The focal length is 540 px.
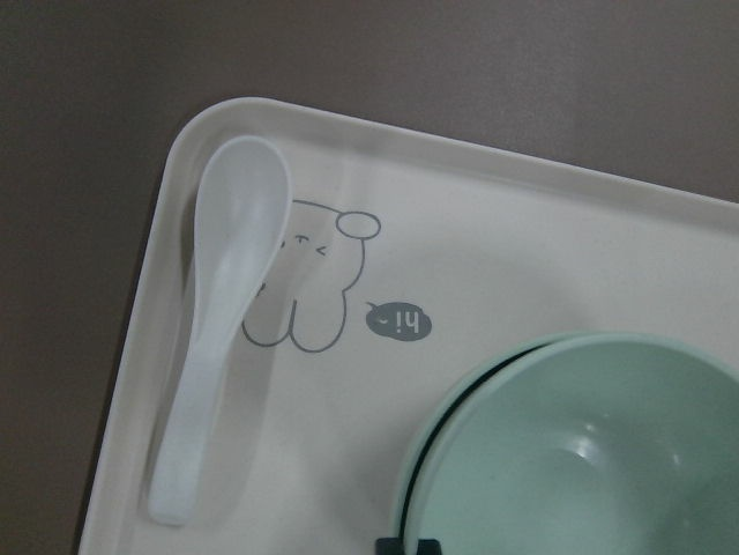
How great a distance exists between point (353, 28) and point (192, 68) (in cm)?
7.4

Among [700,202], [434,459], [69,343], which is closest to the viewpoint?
[434,459]

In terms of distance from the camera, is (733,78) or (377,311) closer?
(377,311)

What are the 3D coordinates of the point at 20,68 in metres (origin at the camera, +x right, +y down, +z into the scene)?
(-0.142, -0.086, 0.217)

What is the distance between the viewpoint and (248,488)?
8.25 inches

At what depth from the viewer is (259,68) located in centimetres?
23.3

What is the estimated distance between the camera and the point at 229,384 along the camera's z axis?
0.213 m

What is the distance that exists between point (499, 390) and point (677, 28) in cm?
21.4

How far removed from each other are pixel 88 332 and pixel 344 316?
100 mm

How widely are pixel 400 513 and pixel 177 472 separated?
81 millimetres

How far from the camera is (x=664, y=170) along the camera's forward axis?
0.258 m

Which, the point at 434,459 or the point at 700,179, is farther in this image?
the point at 700,179

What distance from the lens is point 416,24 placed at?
0.812ft

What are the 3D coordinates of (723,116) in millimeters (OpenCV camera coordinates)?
(177, -82, 267)

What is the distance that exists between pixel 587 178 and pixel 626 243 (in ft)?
0.117

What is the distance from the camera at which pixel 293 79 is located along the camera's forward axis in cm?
23.5

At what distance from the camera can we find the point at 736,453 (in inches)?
7.50

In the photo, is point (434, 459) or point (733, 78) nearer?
point (434, 459)

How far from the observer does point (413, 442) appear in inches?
8.40

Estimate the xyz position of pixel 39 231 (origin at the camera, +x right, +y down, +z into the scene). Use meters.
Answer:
(-0.130, -0.019, 0.210)

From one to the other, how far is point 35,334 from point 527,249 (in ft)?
0.671

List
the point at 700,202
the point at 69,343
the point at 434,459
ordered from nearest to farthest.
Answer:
the point at 434,459 → the point at 69,343 → the point at 700,202

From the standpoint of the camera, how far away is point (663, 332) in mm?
246
